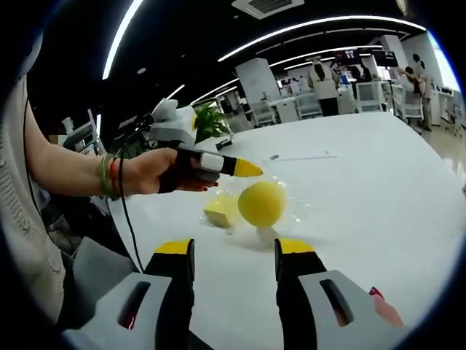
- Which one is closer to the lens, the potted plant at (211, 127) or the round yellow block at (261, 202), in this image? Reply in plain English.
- I'd say the round yellow block.
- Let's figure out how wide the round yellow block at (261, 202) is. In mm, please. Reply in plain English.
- Probably around 77 millimetres.
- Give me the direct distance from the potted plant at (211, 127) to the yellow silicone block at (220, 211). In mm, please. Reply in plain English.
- It's about 586 millimetres.
